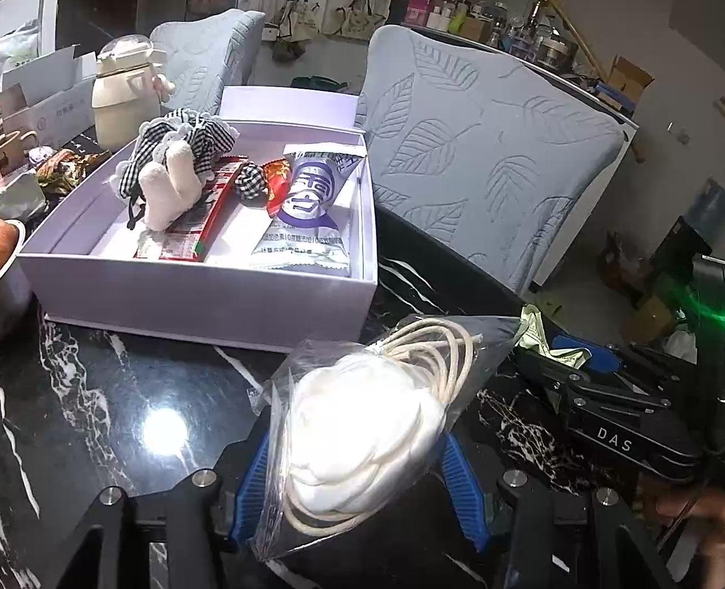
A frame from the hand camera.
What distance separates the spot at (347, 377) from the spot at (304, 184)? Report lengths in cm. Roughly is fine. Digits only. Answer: 15
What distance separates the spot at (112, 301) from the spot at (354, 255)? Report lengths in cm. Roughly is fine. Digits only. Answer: 16
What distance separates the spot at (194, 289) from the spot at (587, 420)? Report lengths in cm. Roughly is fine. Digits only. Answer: 21
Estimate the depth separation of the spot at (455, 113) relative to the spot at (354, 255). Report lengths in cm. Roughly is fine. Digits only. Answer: 24
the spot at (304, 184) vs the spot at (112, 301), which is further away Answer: spot at (304, 184)
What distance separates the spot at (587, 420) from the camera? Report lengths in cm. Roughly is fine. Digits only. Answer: 13
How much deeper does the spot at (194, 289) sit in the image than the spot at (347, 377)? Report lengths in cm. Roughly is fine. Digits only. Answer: 4
